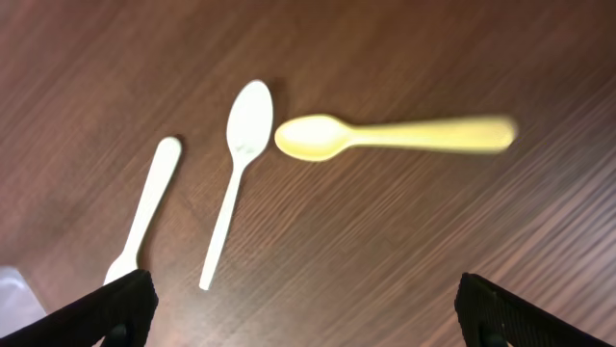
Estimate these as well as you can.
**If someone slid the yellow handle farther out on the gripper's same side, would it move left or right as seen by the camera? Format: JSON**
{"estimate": "right"}

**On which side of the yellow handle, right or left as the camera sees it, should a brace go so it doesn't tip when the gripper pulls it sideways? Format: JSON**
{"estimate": "left"}

